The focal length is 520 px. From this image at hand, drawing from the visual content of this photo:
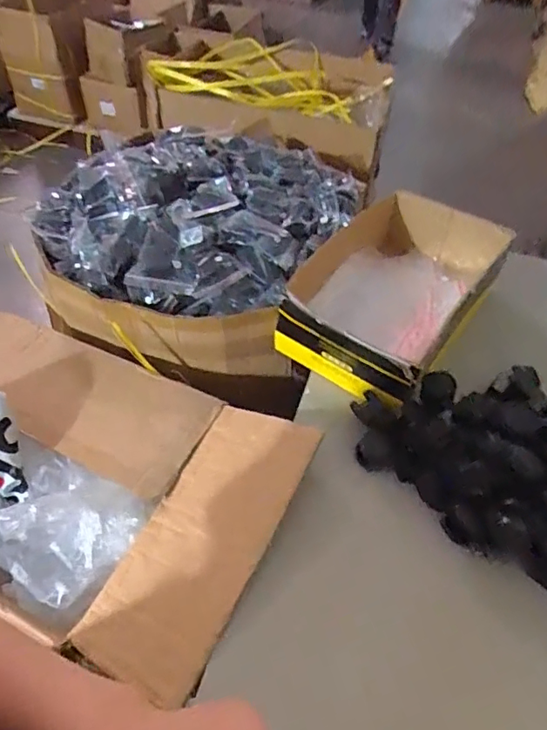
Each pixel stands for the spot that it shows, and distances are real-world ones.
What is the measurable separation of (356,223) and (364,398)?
30.7 cm

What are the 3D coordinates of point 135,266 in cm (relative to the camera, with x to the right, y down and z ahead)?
(-20.6, -14.6, 78.1)

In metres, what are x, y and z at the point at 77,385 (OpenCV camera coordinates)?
(-0.288, 0.030, 0.768)

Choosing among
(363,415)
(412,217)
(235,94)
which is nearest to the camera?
(363,415)

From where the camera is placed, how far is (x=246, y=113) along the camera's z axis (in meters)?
1.10

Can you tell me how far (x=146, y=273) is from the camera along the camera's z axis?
30.19 inches

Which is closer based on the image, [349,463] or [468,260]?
[349,463]

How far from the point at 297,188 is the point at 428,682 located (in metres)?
0.75

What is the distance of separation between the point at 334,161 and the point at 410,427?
68.5 cm

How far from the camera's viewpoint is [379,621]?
0.55m

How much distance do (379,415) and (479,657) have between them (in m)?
0.28

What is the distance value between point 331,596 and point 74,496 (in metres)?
0.34

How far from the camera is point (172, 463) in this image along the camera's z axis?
2.194ft

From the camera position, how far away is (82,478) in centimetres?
66.4

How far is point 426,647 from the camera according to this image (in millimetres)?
539

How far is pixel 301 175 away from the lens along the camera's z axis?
0.95 meters

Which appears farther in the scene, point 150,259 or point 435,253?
point 435,253

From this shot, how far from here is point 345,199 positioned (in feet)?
2.95

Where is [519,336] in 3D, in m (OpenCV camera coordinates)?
(0.380, -0.044, 0.808)

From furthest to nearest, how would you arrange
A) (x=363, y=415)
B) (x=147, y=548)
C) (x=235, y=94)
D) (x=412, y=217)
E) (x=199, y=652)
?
(x=235, y=94)
(x=412, y=217)
(x=363, y=415)
(x=147, y=548)
(x=199, y=652)

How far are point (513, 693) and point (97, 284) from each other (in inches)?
28.02

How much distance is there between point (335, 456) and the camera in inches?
25.42

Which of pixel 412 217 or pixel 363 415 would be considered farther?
pixel 412 217
